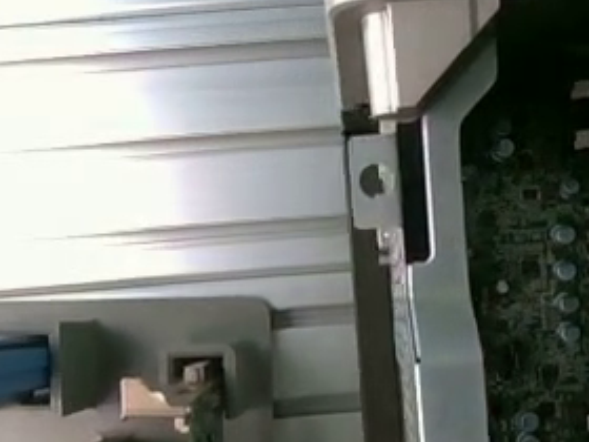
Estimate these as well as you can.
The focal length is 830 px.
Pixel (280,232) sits 0.38m from the camera.
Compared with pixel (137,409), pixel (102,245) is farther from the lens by 0.13m.
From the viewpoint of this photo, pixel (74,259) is 0.38m away.
